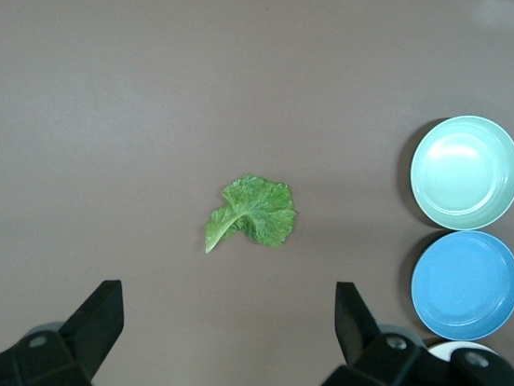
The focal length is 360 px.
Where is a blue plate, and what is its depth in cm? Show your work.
Pixel: (466, 283)
Edges: (466, 231), (466, 339)
Size in the image = 339 − 231 = 108 px
True size ≈ 19.4 cm
Depth = focal length × true size ÷ size in the image = 360 × 19.4 ÷ 108 = 64.7 cm
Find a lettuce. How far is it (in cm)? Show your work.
Pixel: (260, 208)
Edges: (211, 214), (293, 207)
Size in the image = √((293 − 211)² + (214 − 207)²) = 82 px
True size ≈ 14.1 cm
Depth = focal length × true size ÷ size in the image = 360 × 14.1 ÷ 82 = 61.9 cm
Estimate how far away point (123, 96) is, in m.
0.605
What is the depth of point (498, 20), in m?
0.635
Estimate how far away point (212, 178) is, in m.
0.620
